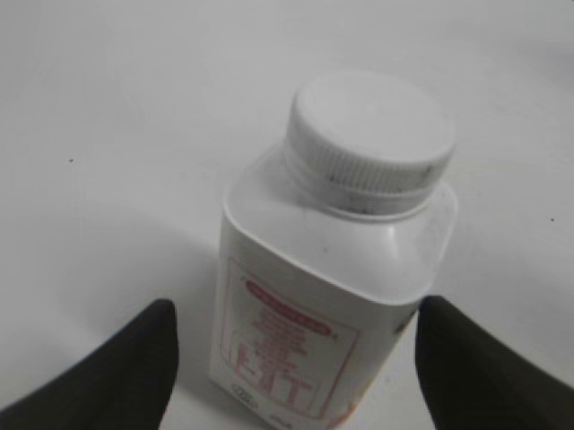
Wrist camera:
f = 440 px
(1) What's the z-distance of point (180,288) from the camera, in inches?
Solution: That's 6.7in.
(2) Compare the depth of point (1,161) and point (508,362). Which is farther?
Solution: Point (1,161) lies farther out.
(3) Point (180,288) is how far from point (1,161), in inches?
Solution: Around 3.9in.
